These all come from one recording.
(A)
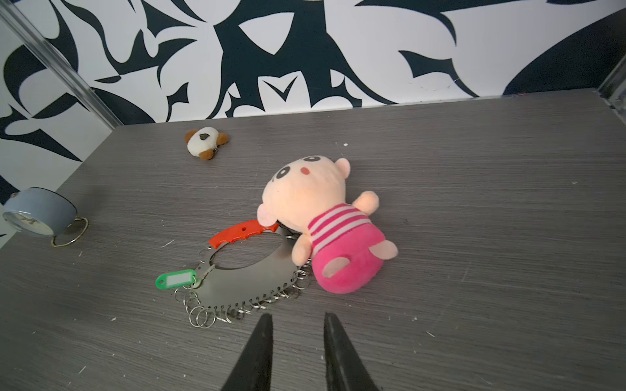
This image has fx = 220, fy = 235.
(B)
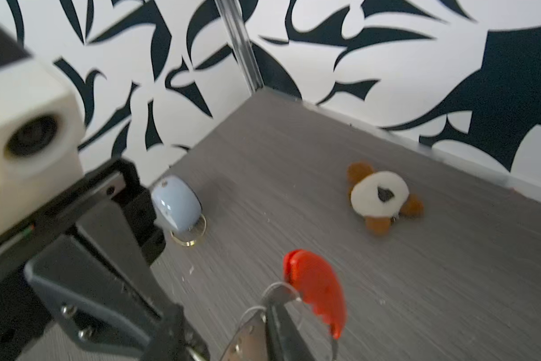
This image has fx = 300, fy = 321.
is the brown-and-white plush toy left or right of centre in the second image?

right

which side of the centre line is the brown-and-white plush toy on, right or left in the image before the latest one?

left

